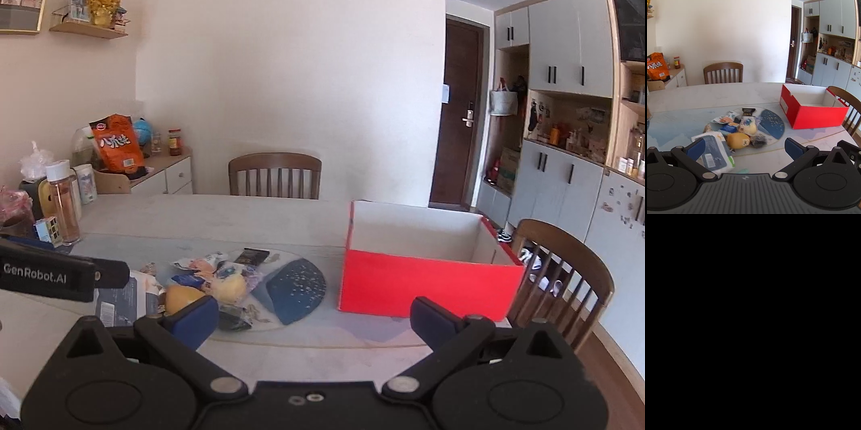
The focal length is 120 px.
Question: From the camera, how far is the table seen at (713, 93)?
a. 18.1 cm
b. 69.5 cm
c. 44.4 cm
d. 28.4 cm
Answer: b

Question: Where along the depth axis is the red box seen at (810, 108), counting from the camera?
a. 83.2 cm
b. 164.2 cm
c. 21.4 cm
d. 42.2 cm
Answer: d

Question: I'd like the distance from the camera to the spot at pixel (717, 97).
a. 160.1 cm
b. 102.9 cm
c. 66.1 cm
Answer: c

